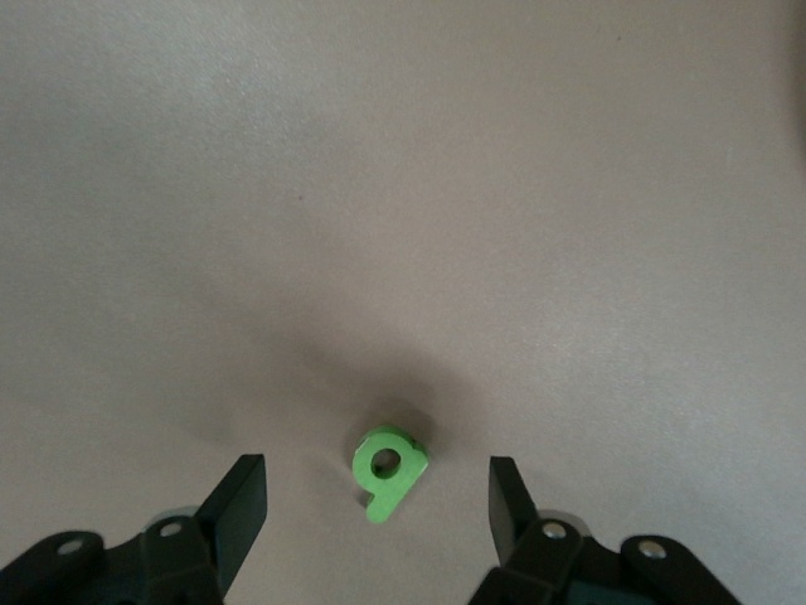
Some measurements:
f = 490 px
the small green lower-case letter offset from the fingertips along pointing direction:
11 mm.
TCP lateral offset to the small green lower-case letter:
Right 3 mm.
